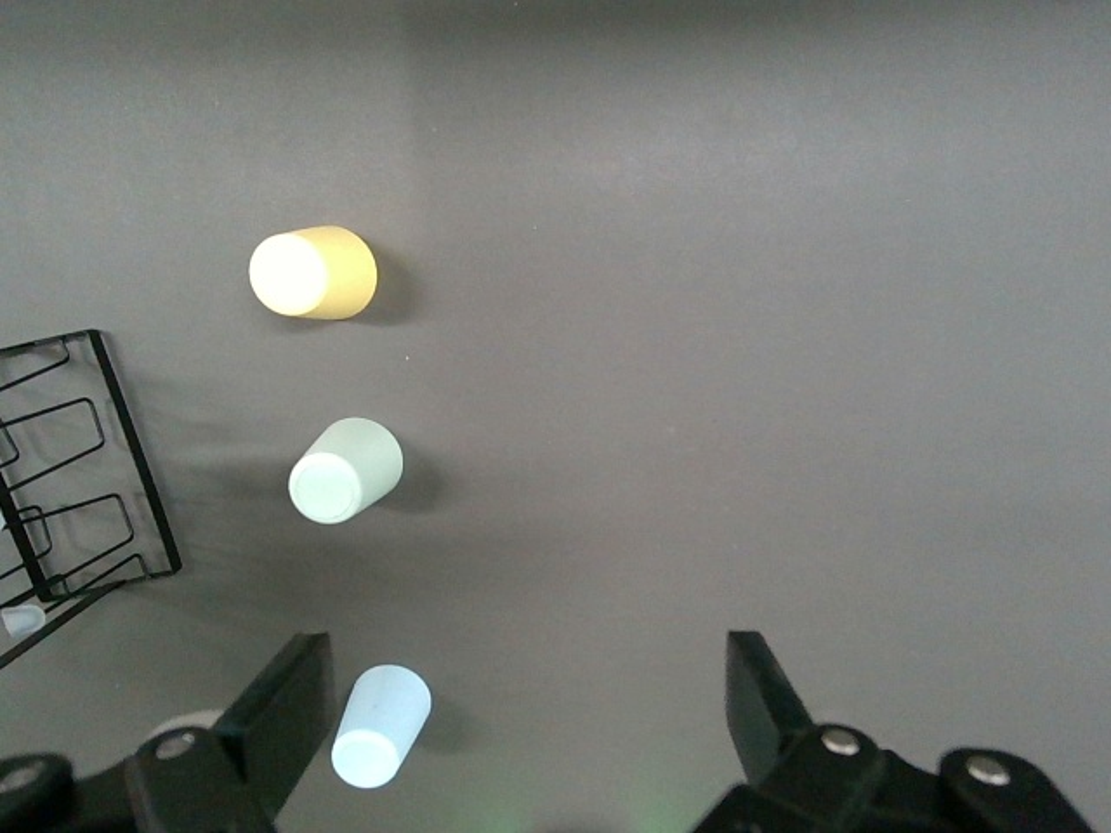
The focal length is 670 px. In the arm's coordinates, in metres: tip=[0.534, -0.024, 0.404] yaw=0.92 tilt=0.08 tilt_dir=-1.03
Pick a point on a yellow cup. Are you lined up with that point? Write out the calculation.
Yellow cup: at (309, 273)
Where the gripper would land: (555, 398)
Error right in the image ~ -0.169 m
Error up in the image ~ 0.104 m
Image right, in the arm's axes = (cos(yaw), sin(yaw)) = (cos(0.92), sin(0.92)) = (0.606, 0.796)
Image up, in the arm's axes = (-sin(yaw), cos(yaw)) = (-0.796, 0.606)
Move = error right * image right + error up * image up = -0.169 * (0.606, 0.796) + 0.104 * (-0.796, 0.606) = (-0.185, -0.072) m
Goal = tip + move = (0.534, -0.024) + (-0.185, -0.072) = (0.349, -0.096) m
Length of the move = sqrt((-0.185)**2 + (-0.072)**2) = 0.199 m
Lined up (within 0.02 m)? 0.199 >= 0.02, so no
